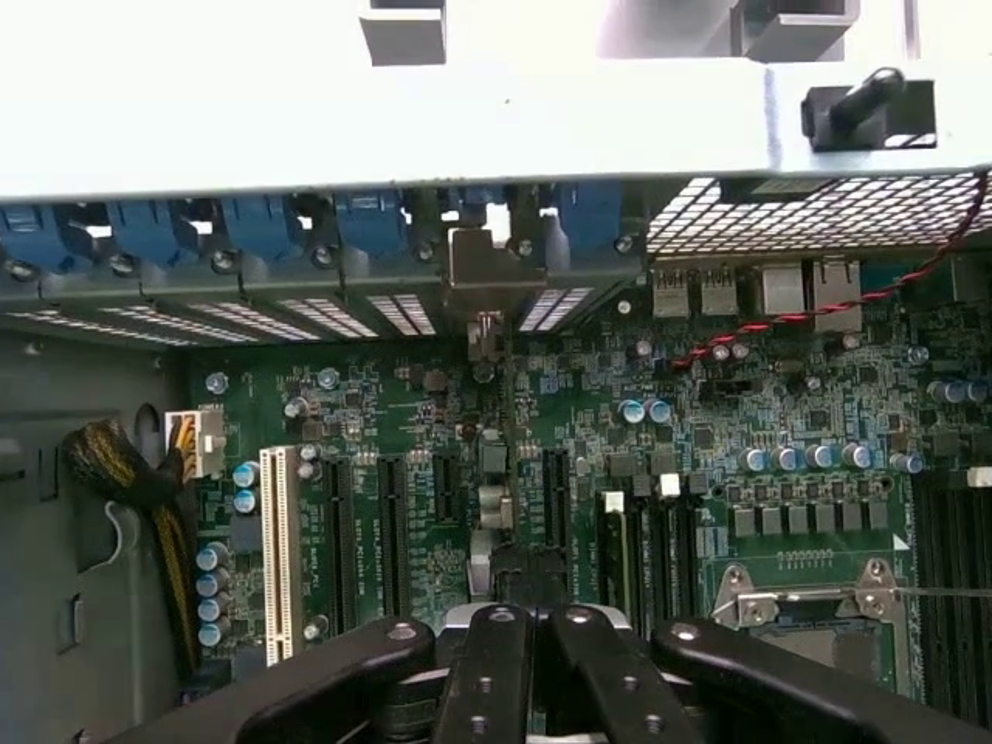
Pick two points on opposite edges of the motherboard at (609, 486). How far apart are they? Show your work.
Actual size ≈ 26.6 cm
Edge pixels: (220, 474), (914, 497)
Apparent size = √((914 - 220)² + (497 - 474)²) = 694 px
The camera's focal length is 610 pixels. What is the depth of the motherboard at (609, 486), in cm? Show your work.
Depth = focal length · actual size / apparent size = 610 · 26.6 / 694 = 23.4 cm
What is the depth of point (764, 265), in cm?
20.7
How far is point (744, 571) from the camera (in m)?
0.230
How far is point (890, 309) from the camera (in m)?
0.237
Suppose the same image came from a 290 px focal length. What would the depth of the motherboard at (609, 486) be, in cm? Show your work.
Depth = focal length · actual size / apparent size = 290 · 26.6 / 694 = 11.1 cm
